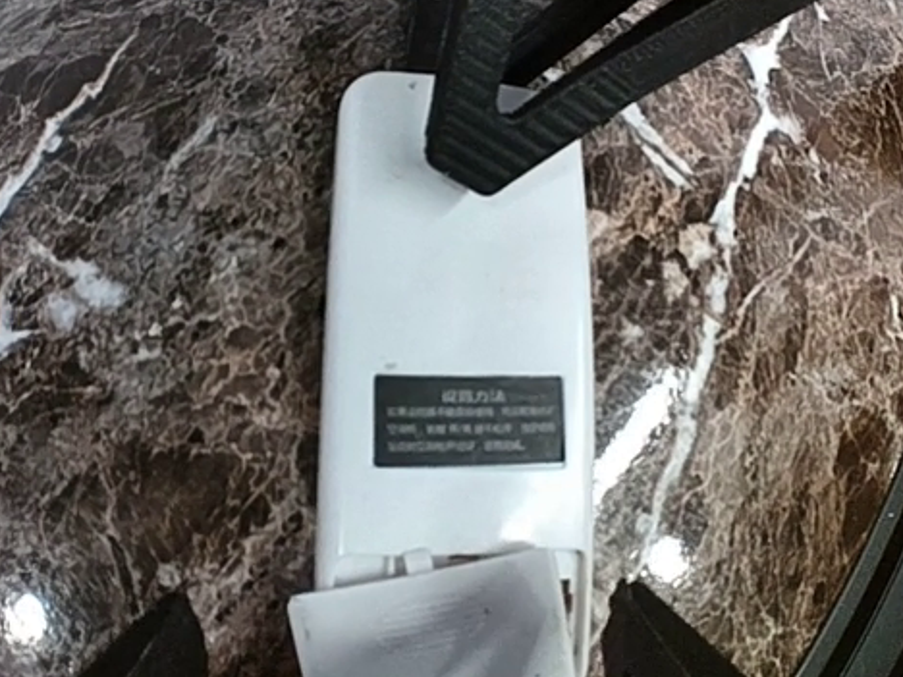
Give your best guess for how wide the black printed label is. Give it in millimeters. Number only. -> 16
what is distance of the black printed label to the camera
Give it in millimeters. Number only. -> 118
